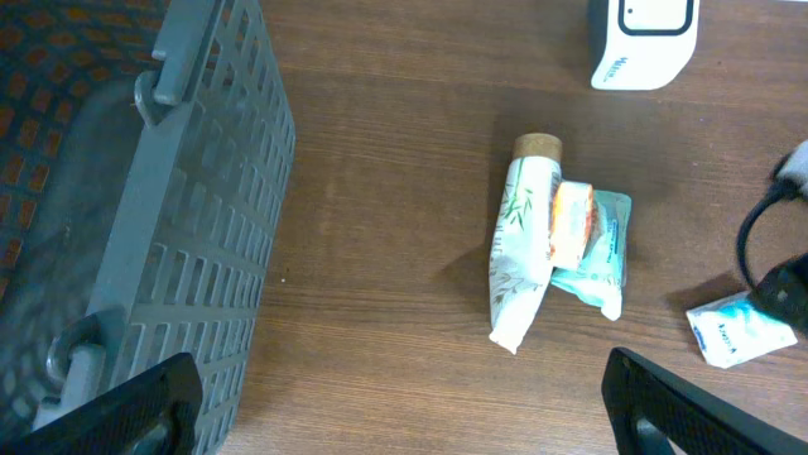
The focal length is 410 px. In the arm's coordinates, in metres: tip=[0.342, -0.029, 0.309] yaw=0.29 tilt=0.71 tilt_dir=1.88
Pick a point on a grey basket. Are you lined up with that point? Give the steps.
Grey basket: pixel (190, 228)
Going straight down, the gripper lands at: (405, 342)
Gap right in the picture ≈ -0.118 m
Gap up in the picture ≈ 0.062 m
Picture right, in the arm's axes = (cos(yaw), sin(yaw)) = (cos(0.29), sin(0.29)) = (0.958, 0.286)
Picture up, in the arm's axes = (-sin(yaw), cos(yaw)) = (-0.286, 0.958)
Move = gap right · picture right + gap up · picture up = -0.118 · (0.958, 0.286) + 0.062 · (-0.286, 0.958) = (-0.131, 0.026) m
Target = tip + move = (0.342, -0.029) + (-0.131, 0.026) = (0.211, -0.003) m
Distance to move = √((-0.131)² + 0.026²) = 0.134 m
Lined up (within 0.02 m)? 0.134 ≥ 0.02, so no
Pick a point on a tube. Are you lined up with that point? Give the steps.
Tube: pixel (520, 253)
Going straight down, the gripper lands at: (405, 342)
Gap right in the picture ≈ 0.105 m
Gap up in the picture ≈ 0.082 m
Picture right, in the arm's axes = (cos(yaw), sin(yaw)) = (cos(0.29), sin(0.29)) = (0.958, 0.286)
Picture up, in the arm's axes = (-sin(yaw), cos(yaw)) = (-0.286, 0.958)
Move = gap right · picture right + gap up · picture up = 0.105 · (0.958, 0.286) + 0.082 · (-0.286, 0.958) = (0.077, 0.109) m
Target = tip + move = (0.342, -0.029) + (0.077, 0.109) = (0.419, 0.080) m
Distance to move = √(0.077² + 0.109²) = 0.133 m
Lined up (within 0.02 m)? 0.133 ≥ 0.02, so no
